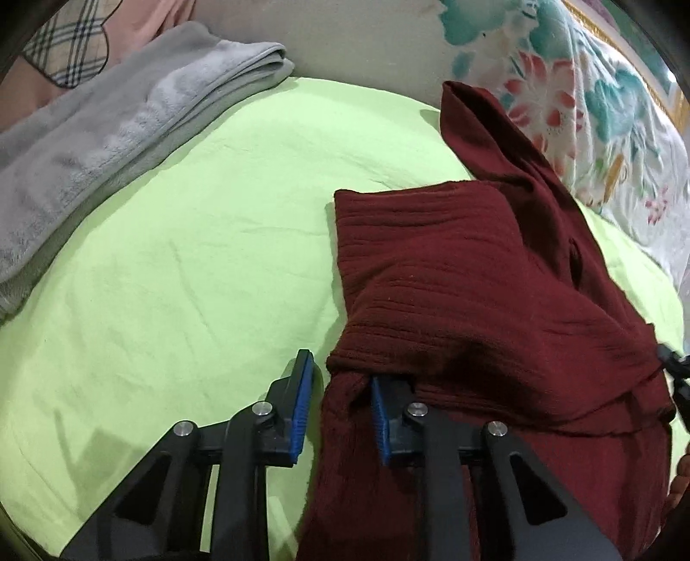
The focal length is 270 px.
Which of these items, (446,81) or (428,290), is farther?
(446,81)

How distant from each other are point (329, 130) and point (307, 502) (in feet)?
0.99

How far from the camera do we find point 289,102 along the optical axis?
0.27 meters

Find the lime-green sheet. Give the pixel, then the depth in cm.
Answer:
[193, 259], 14.1 cm

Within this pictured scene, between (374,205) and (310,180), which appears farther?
(310,180)

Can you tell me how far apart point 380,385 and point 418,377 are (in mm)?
19

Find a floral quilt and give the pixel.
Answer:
[603, 108]

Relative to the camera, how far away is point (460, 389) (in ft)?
0.34

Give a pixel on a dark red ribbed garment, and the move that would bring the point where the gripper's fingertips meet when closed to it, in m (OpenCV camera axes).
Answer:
(452,281), offset (0.048, -0.038, -0.024)

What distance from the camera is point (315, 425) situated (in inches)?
4.16

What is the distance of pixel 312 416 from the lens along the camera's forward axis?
0.353 feet

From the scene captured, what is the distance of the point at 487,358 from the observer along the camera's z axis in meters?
0.09

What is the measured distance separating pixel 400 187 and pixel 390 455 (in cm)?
20.7

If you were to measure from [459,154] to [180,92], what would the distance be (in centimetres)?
33.5

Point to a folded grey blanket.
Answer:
[108,141]

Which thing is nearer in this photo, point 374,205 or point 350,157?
point 374,205

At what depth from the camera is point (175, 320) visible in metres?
0.12

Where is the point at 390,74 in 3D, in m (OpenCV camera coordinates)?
(0.077, -0.332, 0.305)

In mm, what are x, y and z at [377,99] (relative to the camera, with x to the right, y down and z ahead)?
(54, -272, 306)

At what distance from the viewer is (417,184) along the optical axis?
221 millimetres

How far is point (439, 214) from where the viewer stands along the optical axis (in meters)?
0.14
